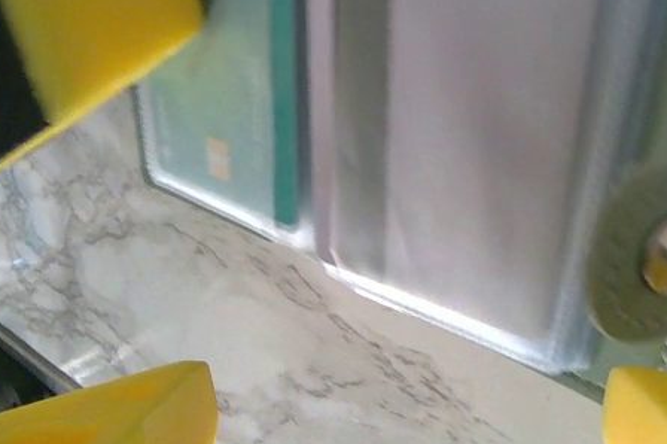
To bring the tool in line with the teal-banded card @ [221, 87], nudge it left.
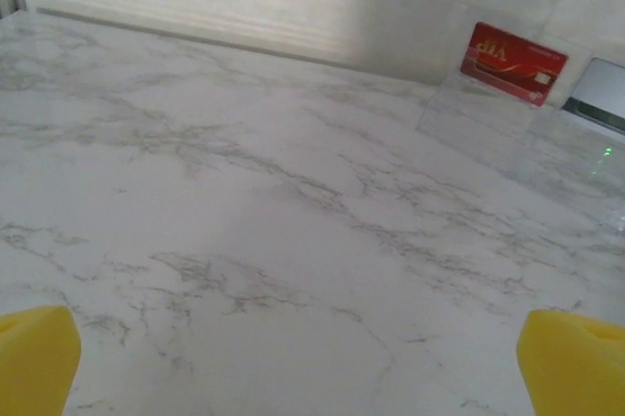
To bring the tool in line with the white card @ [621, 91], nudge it right.
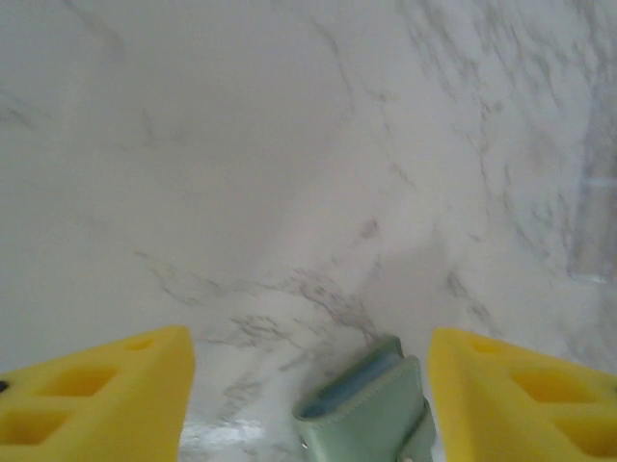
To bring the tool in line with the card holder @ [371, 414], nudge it right.
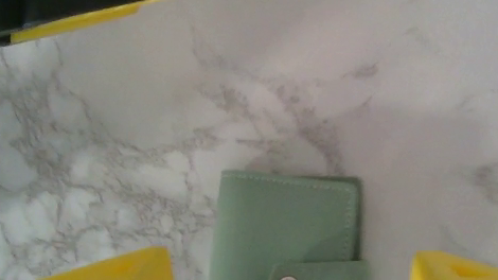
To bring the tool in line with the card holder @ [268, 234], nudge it left.
